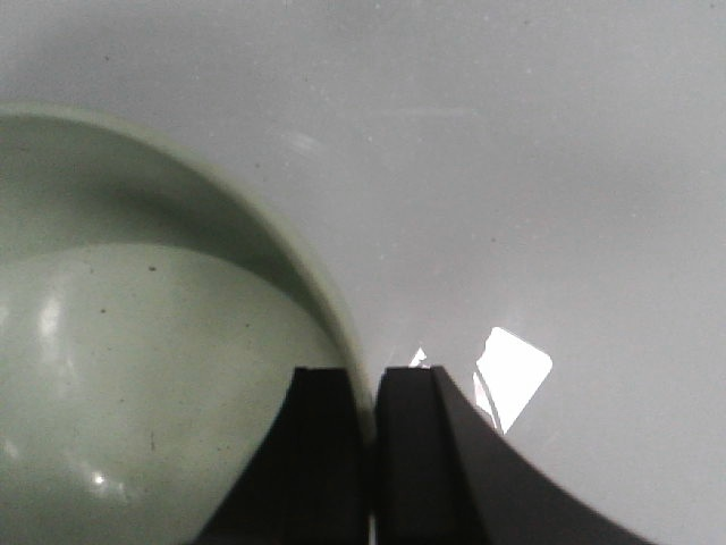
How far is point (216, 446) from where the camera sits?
0.514 feet

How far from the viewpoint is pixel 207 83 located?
6.21 inches

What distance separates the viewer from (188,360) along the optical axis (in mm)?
158

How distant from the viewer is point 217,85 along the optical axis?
0.517ft

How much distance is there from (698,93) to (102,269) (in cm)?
16.5

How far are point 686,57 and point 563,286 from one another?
0.219 feet

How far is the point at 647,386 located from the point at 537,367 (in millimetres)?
31

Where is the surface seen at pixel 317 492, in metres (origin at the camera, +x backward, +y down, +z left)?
(-0.079, 0.033, 0.006)

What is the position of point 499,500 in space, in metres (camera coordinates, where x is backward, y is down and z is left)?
(-0.073, 0.031, -0.018)

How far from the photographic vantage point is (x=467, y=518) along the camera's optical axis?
0.074 m

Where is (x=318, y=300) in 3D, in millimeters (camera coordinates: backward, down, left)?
(-163, 12, 12)

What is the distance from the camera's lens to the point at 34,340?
0.506 ft

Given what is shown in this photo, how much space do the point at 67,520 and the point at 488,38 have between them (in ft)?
0.558

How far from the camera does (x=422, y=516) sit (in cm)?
7.7

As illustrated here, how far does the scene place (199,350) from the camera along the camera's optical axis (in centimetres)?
15.8

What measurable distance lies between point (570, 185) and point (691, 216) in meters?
0.033

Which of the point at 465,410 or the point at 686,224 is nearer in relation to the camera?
the point at 465,410

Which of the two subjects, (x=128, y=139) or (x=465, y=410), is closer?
(x=465, y=410)

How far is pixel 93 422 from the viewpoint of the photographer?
0.156 m

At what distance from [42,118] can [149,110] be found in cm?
3.5

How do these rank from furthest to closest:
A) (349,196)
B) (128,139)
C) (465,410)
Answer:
(349,196)
(128,139)
(465,410)

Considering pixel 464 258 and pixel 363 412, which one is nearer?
pixel 363 412

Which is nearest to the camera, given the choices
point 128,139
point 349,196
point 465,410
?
point 465,410
